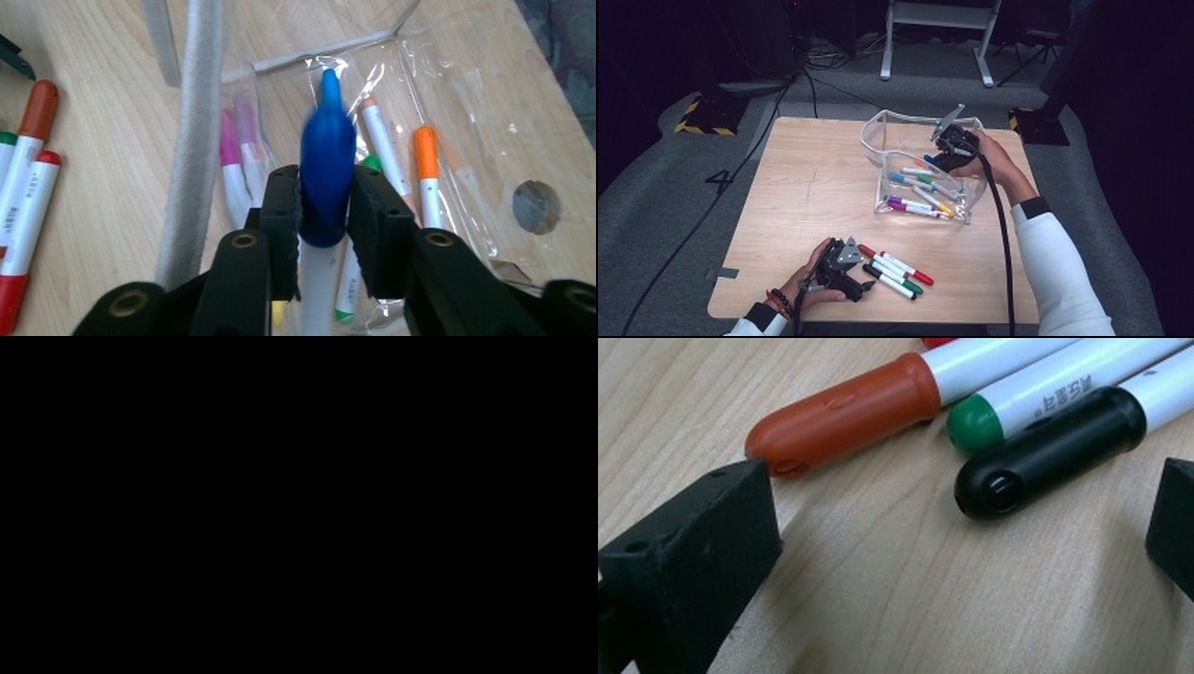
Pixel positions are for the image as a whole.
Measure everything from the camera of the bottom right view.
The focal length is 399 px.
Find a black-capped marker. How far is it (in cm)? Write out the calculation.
Pixel: (1053, 451)
Edge pixels: (958, 502), (1139, 405)
Size in the image = √((1139 − 958)² + (502 − 405)²) = 205 px
Actual size ≈ 4.8 cm
Depth = focal length × actual size / size in the image = 399 × 4.8 / 205 = 9.3 cm
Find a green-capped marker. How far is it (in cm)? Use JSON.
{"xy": [1097, 381], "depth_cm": 10.0}
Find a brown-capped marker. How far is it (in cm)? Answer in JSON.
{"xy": [848, 418], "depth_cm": 9.3}
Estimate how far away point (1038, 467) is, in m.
0.087
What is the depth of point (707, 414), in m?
0.110
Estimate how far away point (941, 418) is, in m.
0.109
